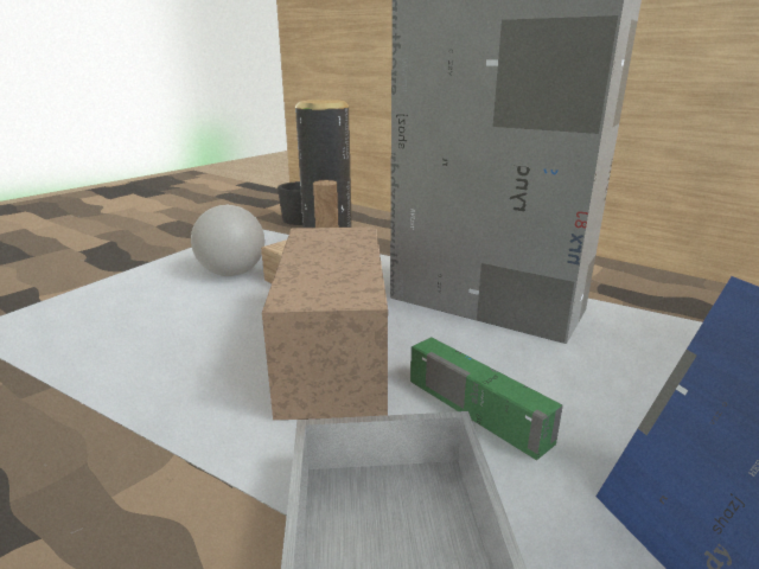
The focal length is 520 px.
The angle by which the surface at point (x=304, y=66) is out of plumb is 0 degrees.
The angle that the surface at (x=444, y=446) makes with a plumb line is 0 degrees.
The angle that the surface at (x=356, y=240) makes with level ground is 0 degrees.
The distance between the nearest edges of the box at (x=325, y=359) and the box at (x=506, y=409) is 15 mm.
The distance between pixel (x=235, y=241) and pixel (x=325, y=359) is 195 mm.
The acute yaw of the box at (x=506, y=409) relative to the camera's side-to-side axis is 49 degrees.
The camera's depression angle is 24 degrees.
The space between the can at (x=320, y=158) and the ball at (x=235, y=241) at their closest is 86 mm.
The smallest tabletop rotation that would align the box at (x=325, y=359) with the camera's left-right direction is 87 degrees.
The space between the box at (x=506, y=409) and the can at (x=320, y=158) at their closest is 265 mm.
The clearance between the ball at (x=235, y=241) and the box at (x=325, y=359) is 68 mm.
